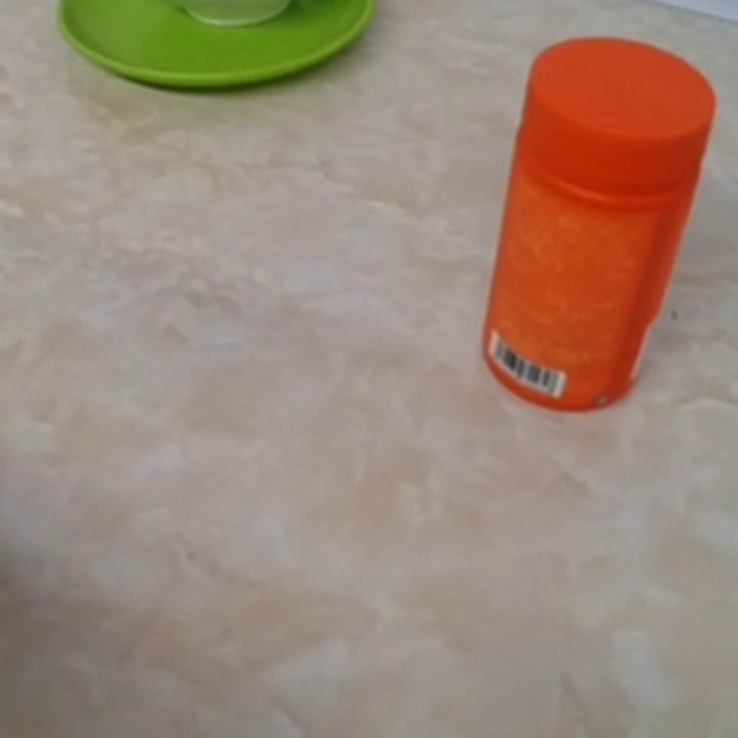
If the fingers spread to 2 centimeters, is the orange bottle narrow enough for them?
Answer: No.
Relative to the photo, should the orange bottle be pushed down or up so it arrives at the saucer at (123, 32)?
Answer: Up.
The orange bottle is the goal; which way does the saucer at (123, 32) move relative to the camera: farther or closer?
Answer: Closer.
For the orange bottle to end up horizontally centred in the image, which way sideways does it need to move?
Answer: Left.
